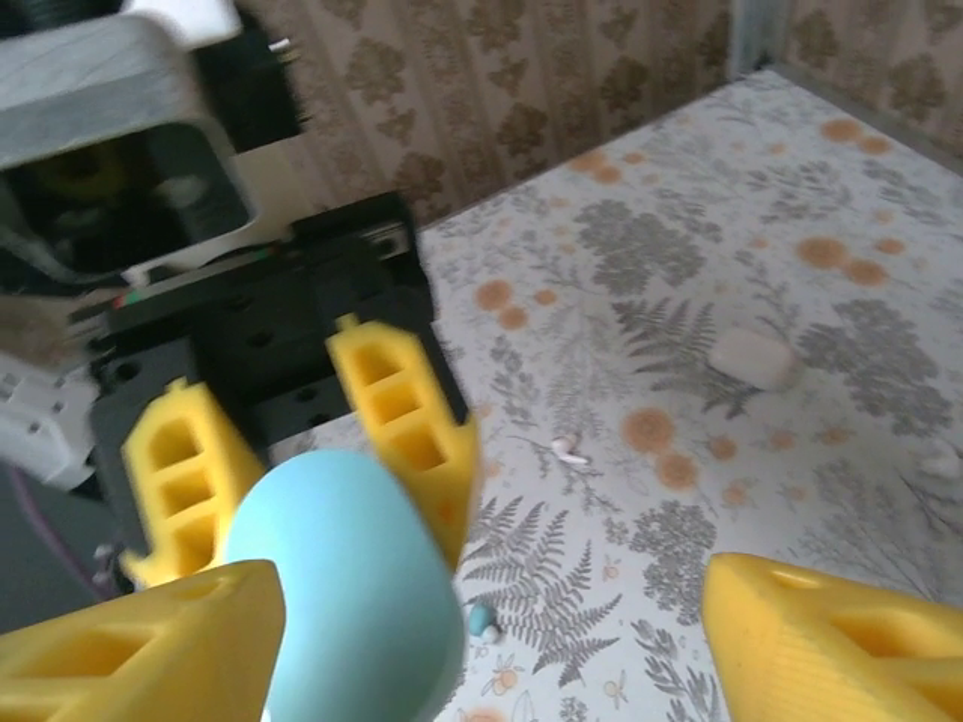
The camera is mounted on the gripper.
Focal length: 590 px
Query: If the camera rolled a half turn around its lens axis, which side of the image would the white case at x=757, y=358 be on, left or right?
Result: left
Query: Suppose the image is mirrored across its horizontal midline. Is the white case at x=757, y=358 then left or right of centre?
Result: right
